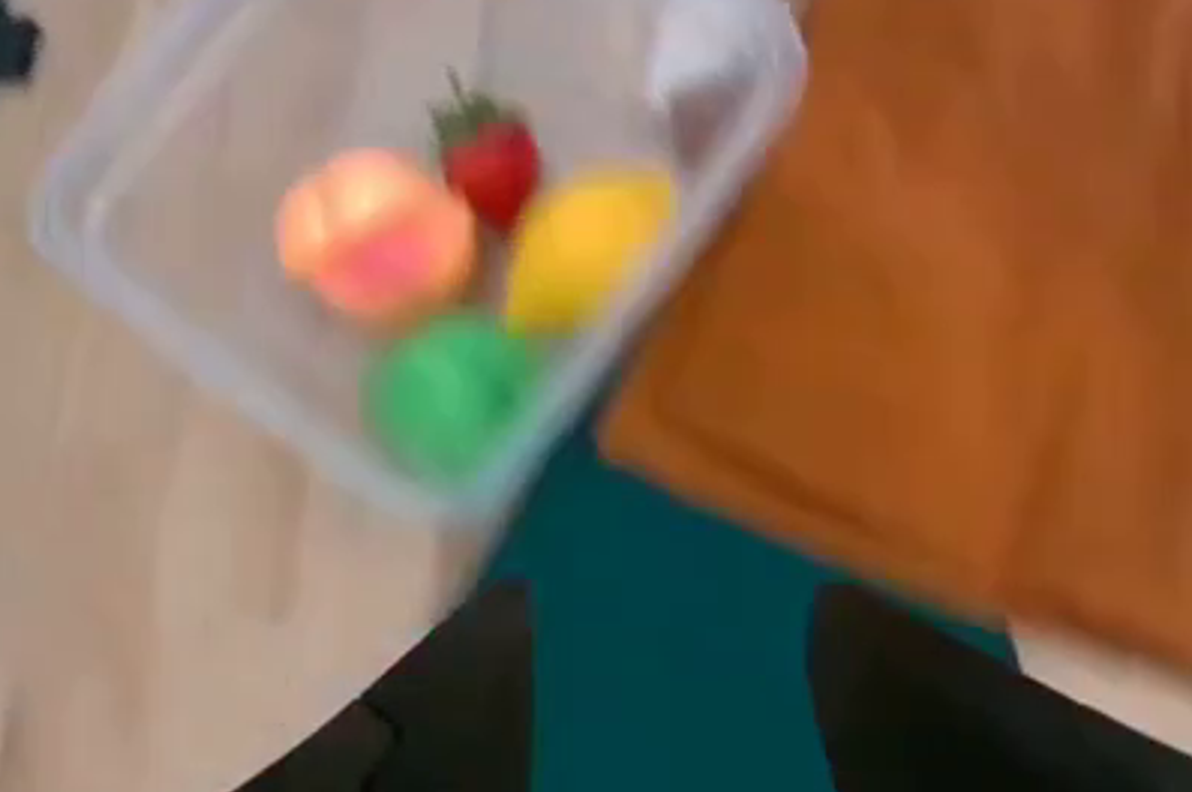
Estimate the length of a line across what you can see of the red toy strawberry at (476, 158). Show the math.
True size ~ 3.1 cm
Opposite edges: (458, 190), (507, 107)
Size in the image = sqrt((507 - 458)**2 + (190 - 107)**2) = 96 px
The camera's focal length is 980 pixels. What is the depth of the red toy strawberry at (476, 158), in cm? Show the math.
Depth = focal length * true size / size in the image = 980 * 3.1 / 96 = 31.6 cm
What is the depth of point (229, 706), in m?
0.299
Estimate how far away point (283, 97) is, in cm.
35.0
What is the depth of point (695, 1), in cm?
32.4
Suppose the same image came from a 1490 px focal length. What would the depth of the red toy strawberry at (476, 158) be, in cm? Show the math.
Depth = focal length * true size / size in the image = 1490 * 3.1 / 96 = 48.1 cm
